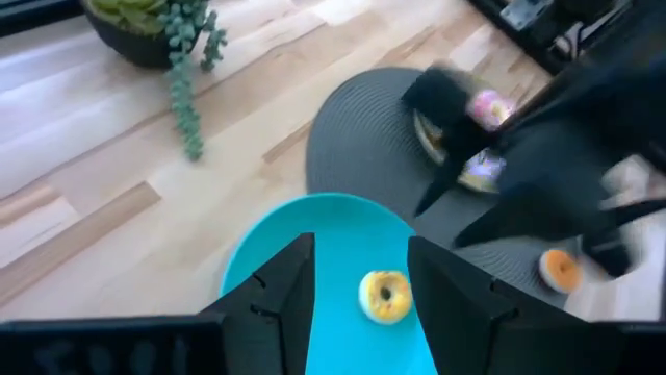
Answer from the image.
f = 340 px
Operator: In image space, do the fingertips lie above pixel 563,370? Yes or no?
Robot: yes
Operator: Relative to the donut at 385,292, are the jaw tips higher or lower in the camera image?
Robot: higher
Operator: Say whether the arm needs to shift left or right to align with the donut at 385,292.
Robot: right
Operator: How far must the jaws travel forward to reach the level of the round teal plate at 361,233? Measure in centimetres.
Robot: 19.6 centimetres
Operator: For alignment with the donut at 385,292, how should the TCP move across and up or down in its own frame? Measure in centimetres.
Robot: right by 3.3 centimetres, down by 12.9 centimetres
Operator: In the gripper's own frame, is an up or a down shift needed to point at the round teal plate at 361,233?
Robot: down
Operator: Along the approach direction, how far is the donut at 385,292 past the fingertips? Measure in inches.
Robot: 6.0 inches
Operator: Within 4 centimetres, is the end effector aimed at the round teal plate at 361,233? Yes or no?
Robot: no
